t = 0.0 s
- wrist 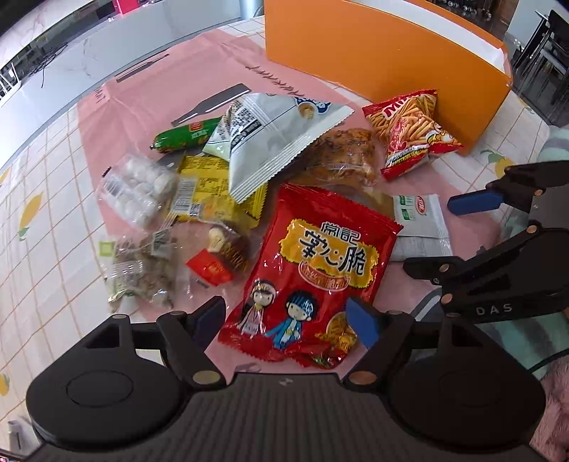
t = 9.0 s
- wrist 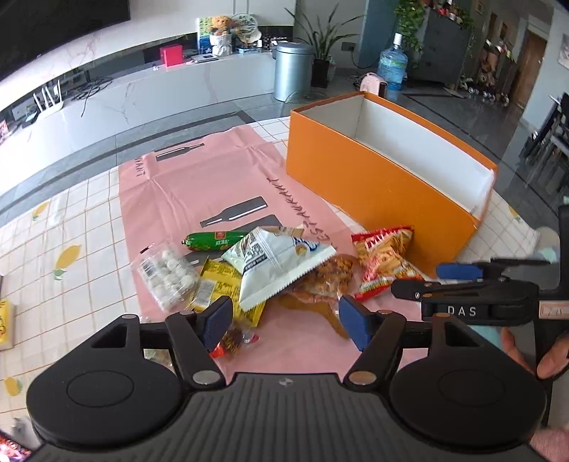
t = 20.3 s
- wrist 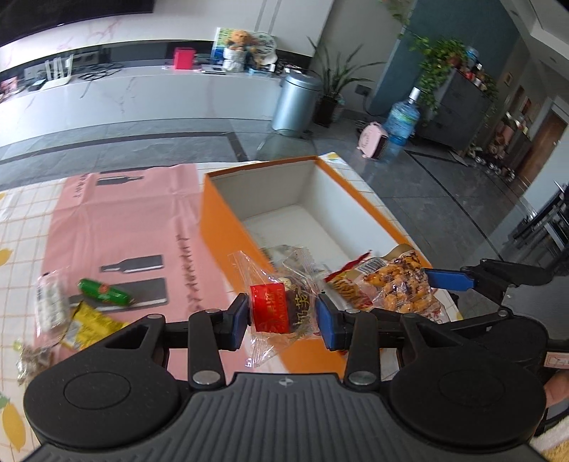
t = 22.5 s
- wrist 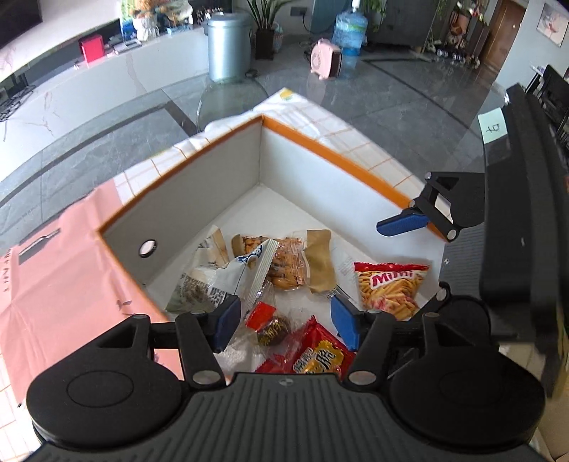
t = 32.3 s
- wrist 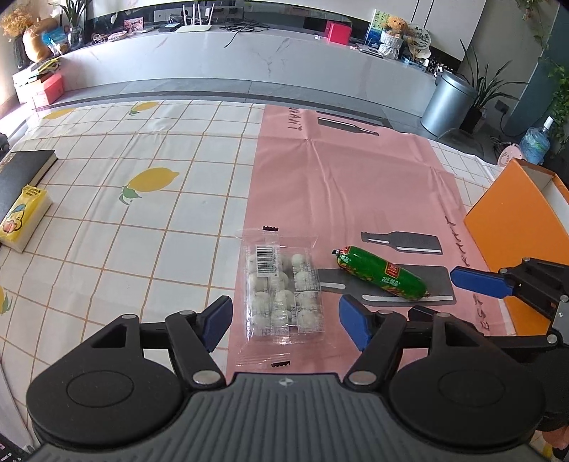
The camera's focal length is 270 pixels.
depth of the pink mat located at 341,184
That's 11.4 inches.
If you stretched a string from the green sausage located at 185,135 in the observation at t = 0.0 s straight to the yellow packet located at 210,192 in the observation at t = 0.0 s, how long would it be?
approx 2.9 inches
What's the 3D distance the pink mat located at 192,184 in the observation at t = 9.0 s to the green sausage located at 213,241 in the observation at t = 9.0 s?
~5.5 inches
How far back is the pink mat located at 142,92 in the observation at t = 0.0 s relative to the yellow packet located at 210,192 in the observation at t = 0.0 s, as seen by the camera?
The pink mat located at 142,92 in the observation at t = 0.0 s is farther by 3.3 inches.
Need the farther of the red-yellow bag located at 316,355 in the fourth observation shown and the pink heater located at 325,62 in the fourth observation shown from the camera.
The pink heater is further.
